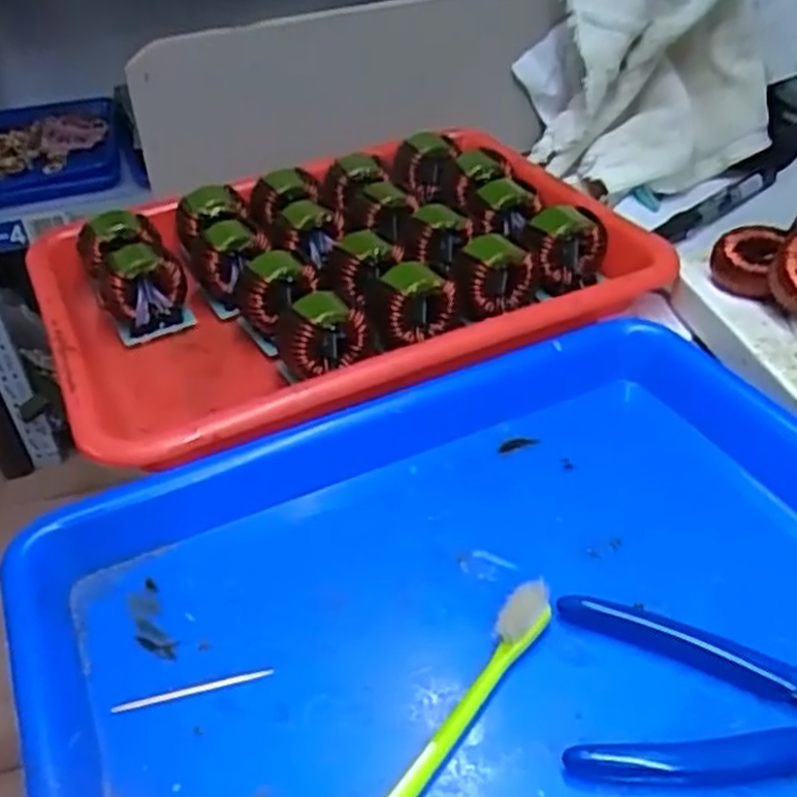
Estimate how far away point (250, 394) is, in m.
0.470
